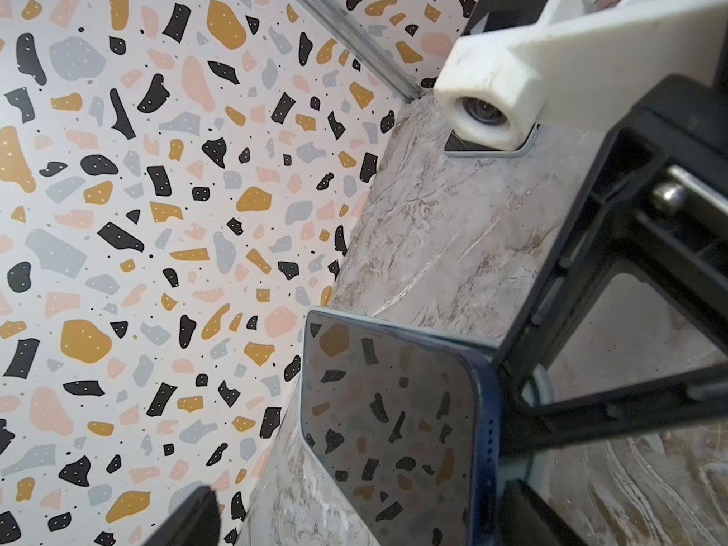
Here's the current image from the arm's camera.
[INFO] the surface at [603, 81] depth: 11.6 cm
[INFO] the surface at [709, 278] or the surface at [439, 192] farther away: the surface at [439, 192]
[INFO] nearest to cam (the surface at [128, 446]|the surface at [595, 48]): the surface at [595, 48]
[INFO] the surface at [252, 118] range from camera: 64.7 cm
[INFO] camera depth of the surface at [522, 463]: 9.8 cm
